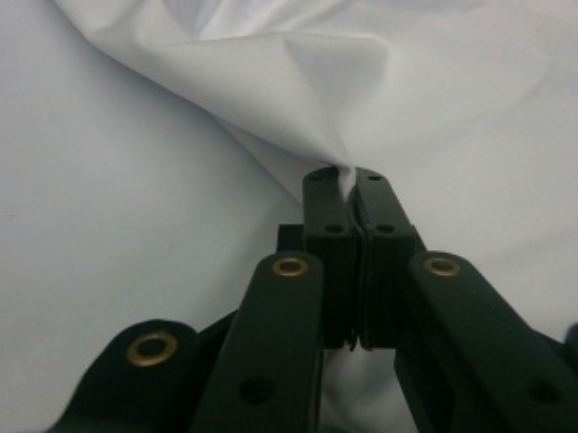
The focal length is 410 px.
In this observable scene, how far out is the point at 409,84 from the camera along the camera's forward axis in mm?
140

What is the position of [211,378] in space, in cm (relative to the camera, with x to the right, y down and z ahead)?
(-1.0, 2.0, 5.2)

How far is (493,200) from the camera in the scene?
11.9cm

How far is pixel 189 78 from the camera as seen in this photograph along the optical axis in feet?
0.359

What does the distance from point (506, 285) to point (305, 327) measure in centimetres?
7.2

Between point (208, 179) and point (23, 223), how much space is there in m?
0.048

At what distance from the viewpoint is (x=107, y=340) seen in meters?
0.098

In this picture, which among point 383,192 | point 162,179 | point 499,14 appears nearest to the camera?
point 383,192

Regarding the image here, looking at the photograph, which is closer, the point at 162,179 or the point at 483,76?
the point at 162,179

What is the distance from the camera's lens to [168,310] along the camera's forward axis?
10.1 cm

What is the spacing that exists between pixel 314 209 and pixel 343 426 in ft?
0.157

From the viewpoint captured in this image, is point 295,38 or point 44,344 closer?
point 44,344

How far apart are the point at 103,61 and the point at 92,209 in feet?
0.169

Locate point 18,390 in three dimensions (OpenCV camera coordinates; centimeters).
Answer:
(-5.9, 3.8, 9.2)

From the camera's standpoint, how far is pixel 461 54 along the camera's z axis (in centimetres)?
14.8

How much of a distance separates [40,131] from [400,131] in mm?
108

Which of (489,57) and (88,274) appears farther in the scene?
(489,57)

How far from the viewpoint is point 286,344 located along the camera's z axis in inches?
2.24

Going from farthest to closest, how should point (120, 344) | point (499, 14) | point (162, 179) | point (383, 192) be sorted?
point (499, 14), point (162, 179), point (383, 192), point (120, 344)

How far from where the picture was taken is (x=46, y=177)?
116mm

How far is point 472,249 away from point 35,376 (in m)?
0.111

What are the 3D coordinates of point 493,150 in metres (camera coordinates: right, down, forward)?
(0.066, -0.021, 0.129)

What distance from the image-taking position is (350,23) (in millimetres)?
152
